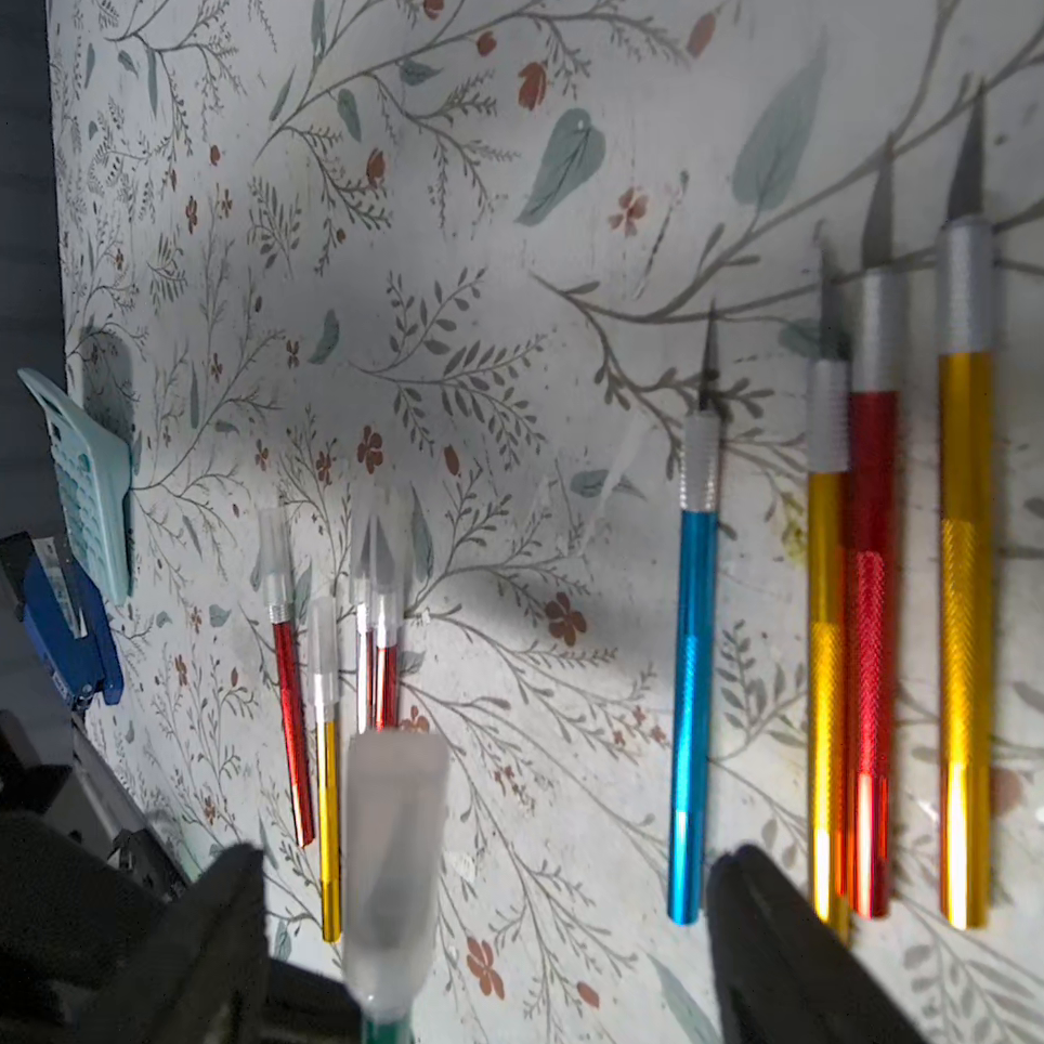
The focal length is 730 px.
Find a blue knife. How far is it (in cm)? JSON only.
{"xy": [695, 691], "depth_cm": 16.5}
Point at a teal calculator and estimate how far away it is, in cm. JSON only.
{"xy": [95, 485], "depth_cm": 48.1}
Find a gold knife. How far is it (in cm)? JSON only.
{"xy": [823, 668], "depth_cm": 14.2}
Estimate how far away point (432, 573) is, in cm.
24.7
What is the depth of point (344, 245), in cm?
27.4
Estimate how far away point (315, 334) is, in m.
0.296
